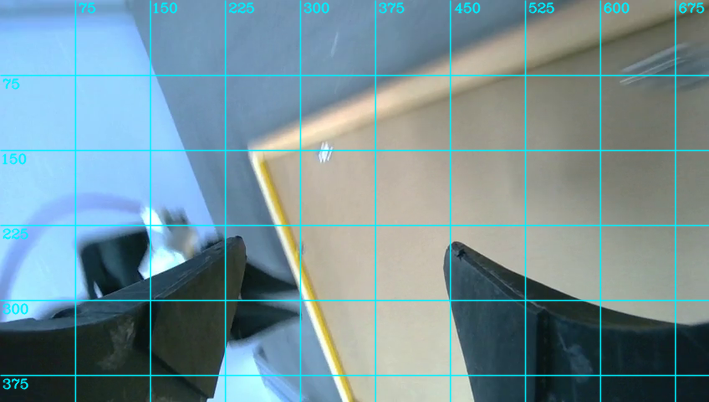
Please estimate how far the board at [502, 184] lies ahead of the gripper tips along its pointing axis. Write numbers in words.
Five centimetres
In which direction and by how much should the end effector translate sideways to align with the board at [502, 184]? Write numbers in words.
Eight centimetres right
